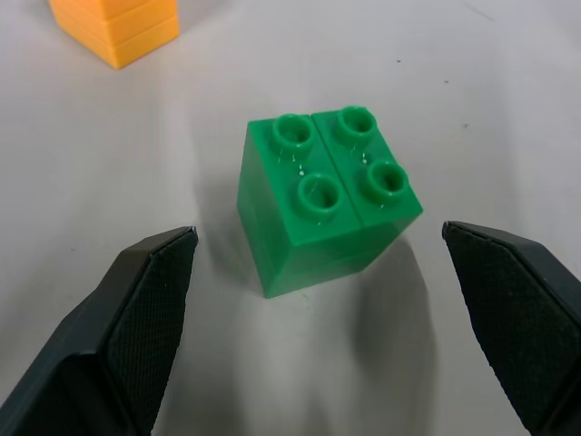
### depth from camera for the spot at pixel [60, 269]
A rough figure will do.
10 centimeters

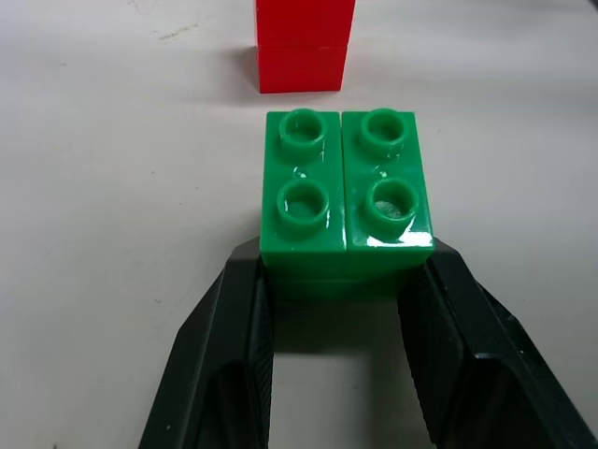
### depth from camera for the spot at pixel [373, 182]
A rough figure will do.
7 centimeters

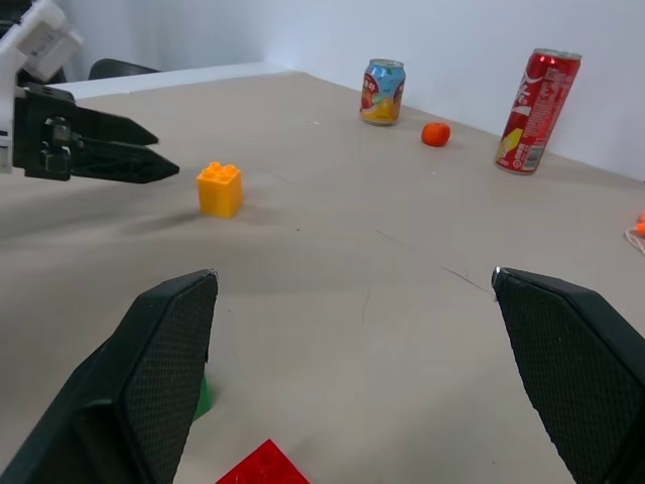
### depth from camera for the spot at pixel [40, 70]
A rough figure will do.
24 centimeters

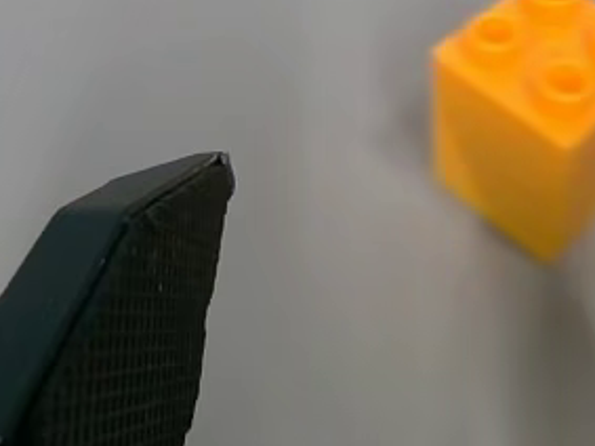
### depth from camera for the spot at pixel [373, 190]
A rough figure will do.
17 centimeters

